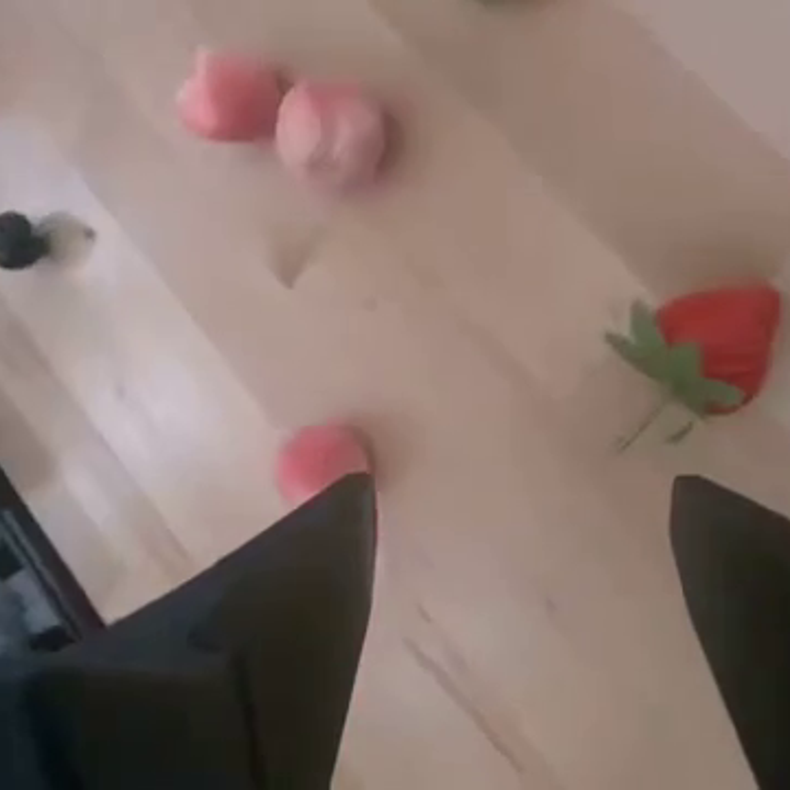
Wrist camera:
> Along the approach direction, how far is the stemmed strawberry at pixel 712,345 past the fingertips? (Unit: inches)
~2.7 inches.
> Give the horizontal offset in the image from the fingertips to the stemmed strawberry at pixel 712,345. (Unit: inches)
Right: 1.9 inches.
